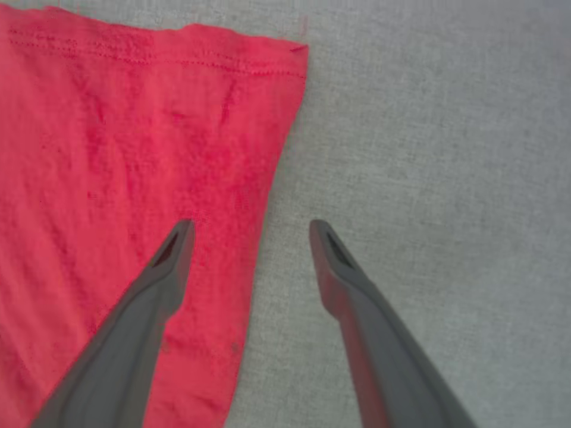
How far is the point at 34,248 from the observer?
5.63 inches

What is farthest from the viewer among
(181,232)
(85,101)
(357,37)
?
(357,37)

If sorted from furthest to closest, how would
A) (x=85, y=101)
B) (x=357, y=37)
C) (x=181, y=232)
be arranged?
(x=357, y=37)
(x=85, y=101)
(x=181, y=232)

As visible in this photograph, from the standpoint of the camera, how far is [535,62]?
17.2 centimetres

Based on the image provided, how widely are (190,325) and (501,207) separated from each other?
18.5cm

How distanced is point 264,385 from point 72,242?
0.137m

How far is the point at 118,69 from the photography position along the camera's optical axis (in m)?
0.139

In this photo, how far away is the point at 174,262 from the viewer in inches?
3.30

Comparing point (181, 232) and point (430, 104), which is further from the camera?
point (430, 104)

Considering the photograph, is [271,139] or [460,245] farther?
[460,245]

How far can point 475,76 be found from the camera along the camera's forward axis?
167 mm

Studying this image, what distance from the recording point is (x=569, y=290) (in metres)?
0.184

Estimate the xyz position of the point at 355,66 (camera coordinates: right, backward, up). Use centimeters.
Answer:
(3.7, -15.8, 7.9)

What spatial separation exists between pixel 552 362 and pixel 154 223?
253mm

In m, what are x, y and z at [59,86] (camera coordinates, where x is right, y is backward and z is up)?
(-0.118, -0.135, 0.067)

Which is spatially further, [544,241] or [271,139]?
[544,241]

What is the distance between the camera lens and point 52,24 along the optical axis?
13.1 centimetres

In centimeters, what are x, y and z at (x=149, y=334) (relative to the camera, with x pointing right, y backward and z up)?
(-3.2, -6.5, -2.9)

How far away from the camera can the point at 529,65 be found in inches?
6.75

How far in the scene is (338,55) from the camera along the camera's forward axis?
157mm

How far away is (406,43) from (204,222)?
14.5 cm

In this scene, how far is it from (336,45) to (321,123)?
4.2 cm

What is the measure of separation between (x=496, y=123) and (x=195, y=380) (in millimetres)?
223
